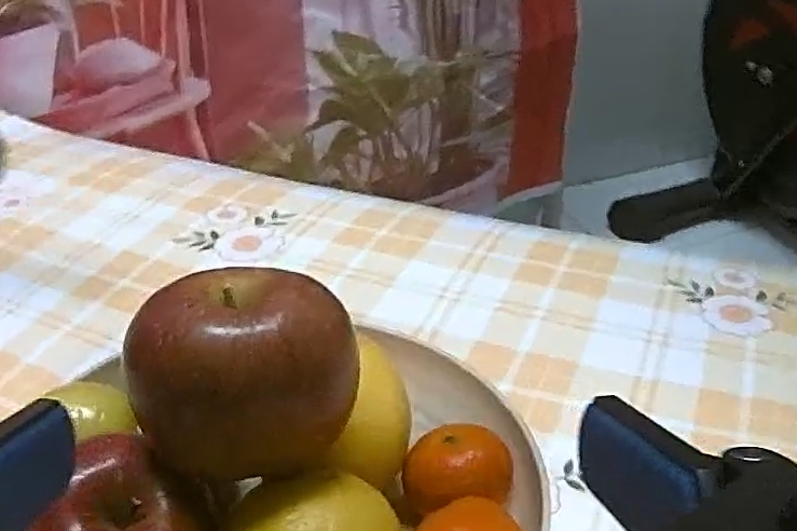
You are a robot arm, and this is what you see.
Operator: If a hand at the photo's centre reaches for the large red apple seen at <242, 365>, does it go left or right?
Robot: left
Operator: Suppose the large red apple seen at <242, 365> moved straight down the image without any sideways drift. Would it end up in the left half of the frame?
Robot: yes
